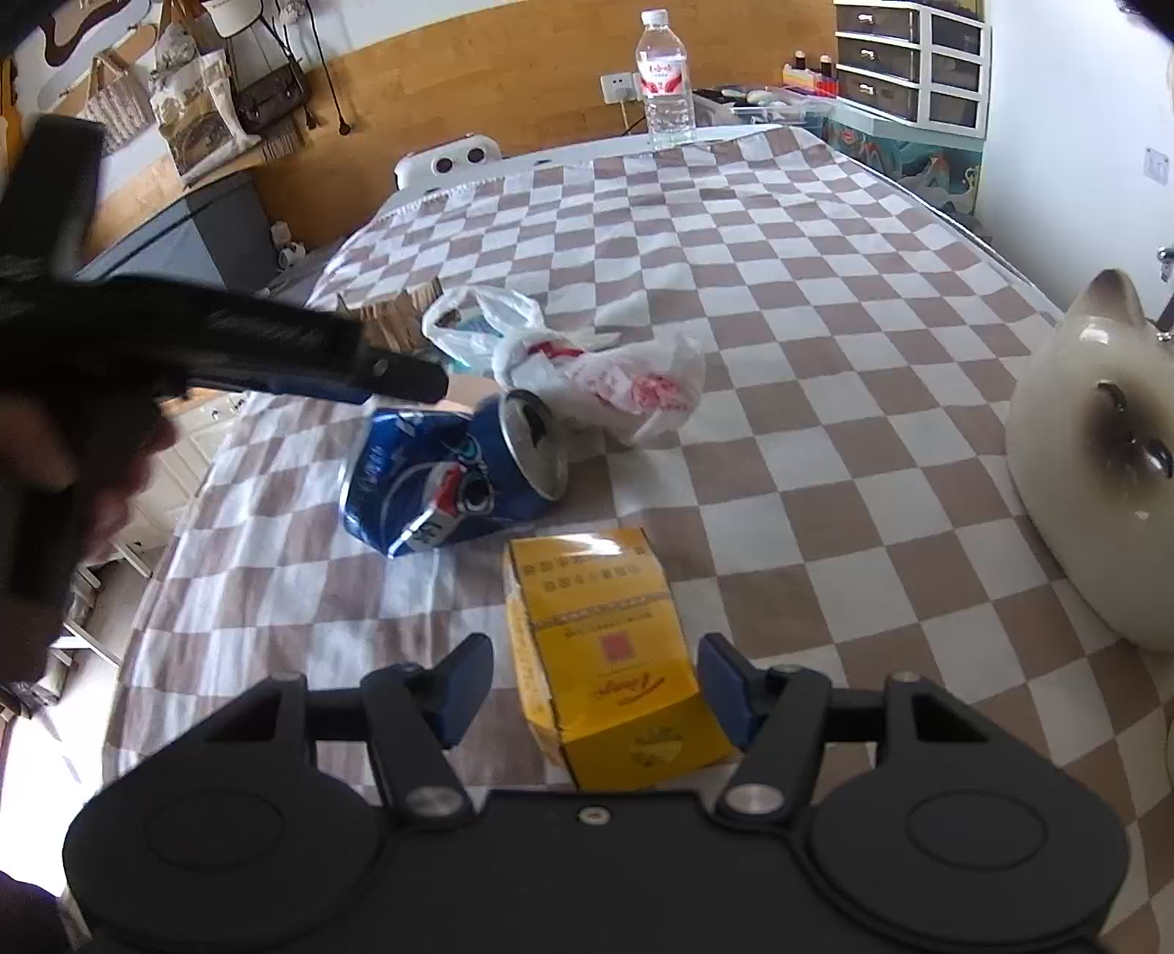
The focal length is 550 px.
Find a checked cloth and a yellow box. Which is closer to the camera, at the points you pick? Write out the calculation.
Checked cloth: at (808, 294), depth ≈ 34.7 cm
Yellow box: at (602, 632), depth ≈ 17.9 cm
Comparison: 17.9 < 34.7
Closer: yellow box
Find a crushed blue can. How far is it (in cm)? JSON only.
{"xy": [441, 478], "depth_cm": 22.3}
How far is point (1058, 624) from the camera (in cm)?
16.8
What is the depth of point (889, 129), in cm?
77.4
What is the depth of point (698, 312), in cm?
34.7
